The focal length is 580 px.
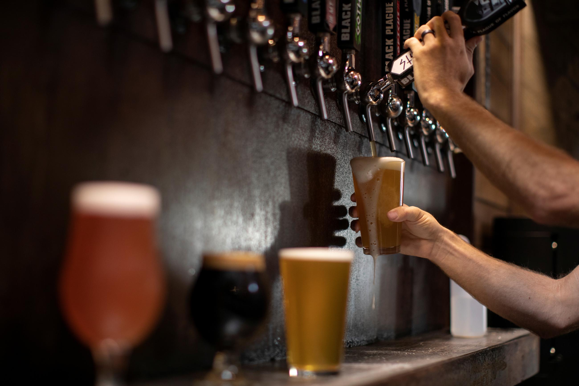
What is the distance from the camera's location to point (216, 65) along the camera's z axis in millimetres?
949

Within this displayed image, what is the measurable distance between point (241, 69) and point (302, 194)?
32 centimetres

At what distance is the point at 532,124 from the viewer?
4047 millimetres

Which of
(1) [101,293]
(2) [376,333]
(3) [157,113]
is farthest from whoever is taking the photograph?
(2) [376,333]

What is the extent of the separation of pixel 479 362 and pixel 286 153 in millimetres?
702

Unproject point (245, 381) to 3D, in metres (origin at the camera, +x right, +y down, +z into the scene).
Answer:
(-0.06, 0.27, 0.83)

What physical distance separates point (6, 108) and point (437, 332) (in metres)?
1.67

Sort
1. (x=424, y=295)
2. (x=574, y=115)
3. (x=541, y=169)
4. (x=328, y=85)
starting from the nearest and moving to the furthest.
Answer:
(x=541, y=169)
(x=328, y=85)
(x=424, y=295)
(x=574, y=115)

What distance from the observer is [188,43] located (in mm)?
958

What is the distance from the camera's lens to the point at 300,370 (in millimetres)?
933

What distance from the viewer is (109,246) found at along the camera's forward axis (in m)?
0.61

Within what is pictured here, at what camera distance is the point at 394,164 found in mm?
1294

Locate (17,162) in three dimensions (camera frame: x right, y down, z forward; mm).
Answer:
(-334, -37, 712)

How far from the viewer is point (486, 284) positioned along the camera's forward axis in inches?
64.4

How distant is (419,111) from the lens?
183 centimetres

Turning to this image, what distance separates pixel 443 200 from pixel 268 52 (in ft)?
4.23

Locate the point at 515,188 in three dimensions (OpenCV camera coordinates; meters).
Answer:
(0.45, -0.01, 1.17)

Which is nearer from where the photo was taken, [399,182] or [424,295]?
[399,182]

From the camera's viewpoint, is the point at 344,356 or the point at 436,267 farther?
the point at 436,267

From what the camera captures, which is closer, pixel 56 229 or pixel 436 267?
pixel 56 229

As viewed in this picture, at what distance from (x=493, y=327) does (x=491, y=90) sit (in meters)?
1.35

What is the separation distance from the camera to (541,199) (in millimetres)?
1149

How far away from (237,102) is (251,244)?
269 mm
